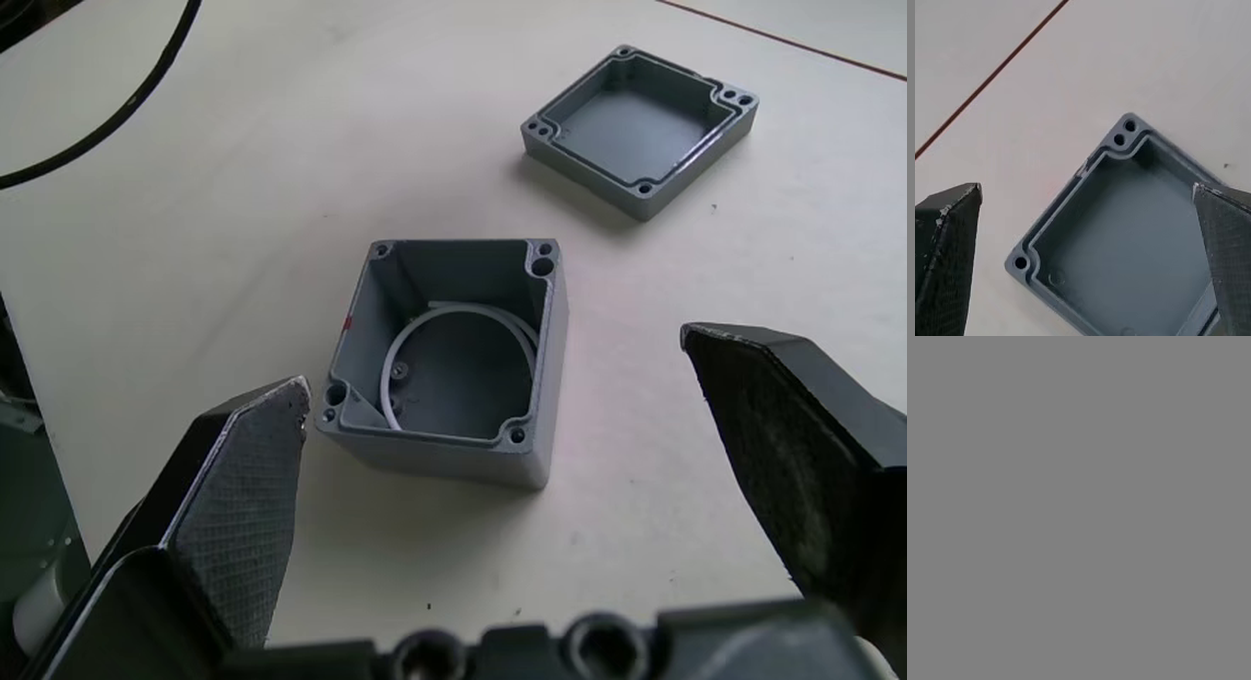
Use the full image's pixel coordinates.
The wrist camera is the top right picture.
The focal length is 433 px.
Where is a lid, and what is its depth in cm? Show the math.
Position in the image: (1123, 251)
Edges: (1083, 334), (1212, 175)
Span in pixels = √((1212 − 1083)² + (334 − 175)²) = 205 px
True span ≈ 7.5 cm
Depth = focal length × true span / span in pixels = 433 × 7.5 / 205 = 15.8 cm
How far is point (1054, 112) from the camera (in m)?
0.172
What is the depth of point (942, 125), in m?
0.168
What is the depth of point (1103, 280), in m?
0.154
